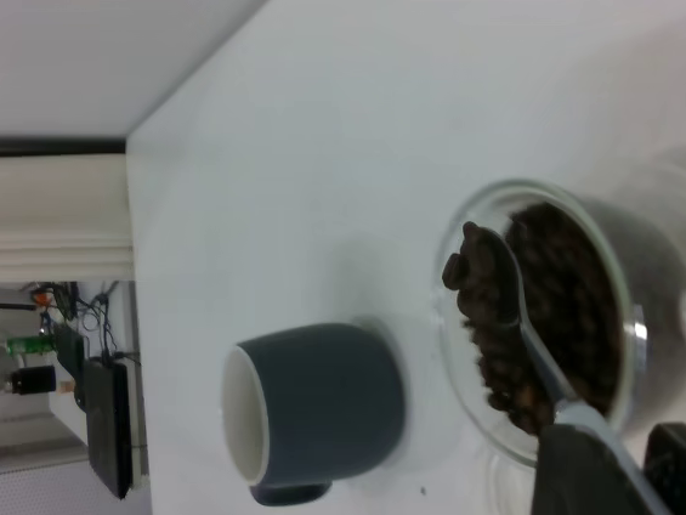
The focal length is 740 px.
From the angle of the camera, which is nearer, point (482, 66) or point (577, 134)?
point (577, 134)

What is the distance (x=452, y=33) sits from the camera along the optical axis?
0.370 meters

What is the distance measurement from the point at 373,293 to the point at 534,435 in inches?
8.84

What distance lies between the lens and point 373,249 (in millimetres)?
450

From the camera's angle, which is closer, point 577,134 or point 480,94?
point 577,134

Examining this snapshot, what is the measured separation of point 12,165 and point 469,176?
0.778 meters

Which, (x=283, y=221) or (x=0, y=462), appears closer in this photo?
(x=283, y=221)

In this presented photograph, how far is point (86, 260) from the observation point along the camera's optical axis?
1.001 m

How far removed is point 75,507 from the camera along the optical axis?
112.49 inches

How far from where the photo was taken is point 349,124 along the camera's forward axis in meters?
0.466

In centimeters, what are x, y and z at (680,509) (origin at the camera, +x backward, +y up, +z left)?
(-11.5, -3.9, -5.2)

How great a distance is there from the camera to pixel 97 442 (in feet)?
5.161

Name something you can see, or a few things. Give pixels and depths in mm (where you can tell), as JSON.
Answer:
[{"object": "loaded spoon", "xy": [516, 313]}, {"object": "coffee cup", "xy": [330, 403], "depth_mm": 399}]

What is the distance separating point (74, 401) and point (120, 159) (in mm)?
1234

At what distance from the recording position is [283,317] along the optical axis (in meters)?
0.576

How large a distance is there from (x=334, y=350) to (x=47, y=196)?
691 mm

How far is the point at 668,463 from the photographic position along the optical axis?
118 millimetres

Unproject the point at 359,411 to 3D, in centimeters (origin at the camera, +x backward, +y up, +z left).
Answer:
(-40.7, -8.5, -0.9)
